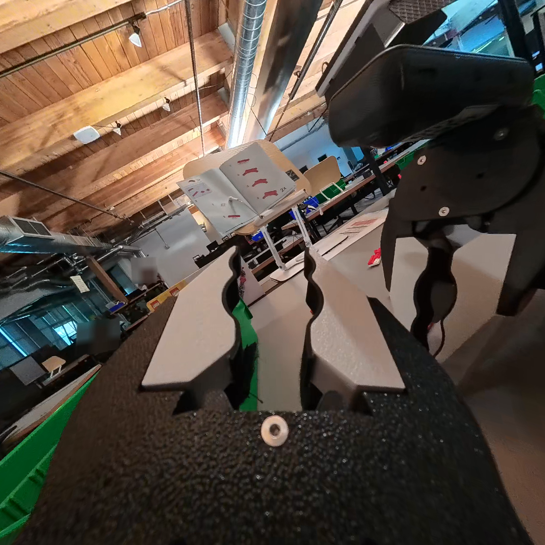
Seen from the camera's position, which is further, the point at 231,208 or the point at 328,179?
the point at 328,179

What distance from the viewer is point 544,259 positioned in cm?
10.3

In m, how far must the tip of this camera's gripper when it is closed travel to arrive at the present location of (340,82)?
0.74

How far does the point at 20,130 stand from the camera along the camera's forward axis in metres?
2.67

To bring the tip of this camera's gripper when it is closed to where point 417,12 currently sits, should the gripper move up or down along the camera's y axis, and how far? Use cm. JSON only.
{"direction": "up", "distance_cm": 53.3}

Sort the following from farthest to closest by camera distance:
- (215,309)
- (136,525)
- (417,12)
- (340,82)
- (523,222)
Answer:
(340,82) → (417,12) → (523,222) → (215,309) → (136,525)

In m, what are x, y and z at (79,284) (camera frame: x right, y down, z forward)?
(-3.337, 0.213, 3.950)

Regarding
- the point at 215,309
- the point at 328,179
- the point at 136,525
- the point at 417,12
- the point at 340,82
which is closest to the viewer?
the point at 136,525

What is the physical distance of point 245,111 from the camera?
4.28 m

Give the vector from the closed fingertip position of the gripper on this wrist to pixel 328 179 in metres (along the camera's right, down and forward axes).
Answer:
(0.511, -0.834, 1.943)

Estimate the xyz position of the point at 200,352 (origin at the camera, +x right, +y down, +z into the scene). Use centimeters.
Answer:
(-2.2, 2.5, 7.1)

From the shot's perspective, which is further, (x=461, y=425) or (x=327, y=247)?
(x=327, y=247)

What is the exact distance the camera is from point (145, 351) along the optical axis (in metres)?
0.07

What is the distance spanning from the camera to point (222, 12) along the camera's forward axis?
115.34 inches

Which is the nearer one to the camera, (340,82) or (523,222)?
(523,222)

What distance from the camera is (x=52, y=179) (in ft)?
12.41

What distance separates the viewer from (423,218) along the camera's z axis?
14.9 centimetres

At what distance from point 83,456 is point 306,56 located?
619.8 centimetres

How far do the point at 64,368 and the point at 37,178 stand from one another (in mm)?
3194

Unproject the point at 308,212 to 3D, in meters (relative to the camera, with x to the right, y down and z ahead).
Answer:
(0.346, -0.572, 2.167)

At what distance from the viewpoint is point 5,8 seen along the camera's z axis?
5.364 ft

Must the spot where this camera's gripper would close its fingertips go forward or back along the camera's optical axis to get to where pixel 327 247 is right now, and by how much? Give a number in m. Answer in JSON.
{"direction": "forward", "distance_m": 0.471}

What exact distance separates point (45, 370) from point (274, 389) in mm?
3930

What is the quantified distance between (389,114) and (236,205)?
1.652ft

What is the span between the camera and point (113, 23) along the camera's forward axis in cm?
234.0

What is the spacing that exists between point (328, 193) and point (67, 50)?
3015 mm

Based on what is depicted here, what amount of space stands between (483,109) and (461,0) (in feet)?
24.09
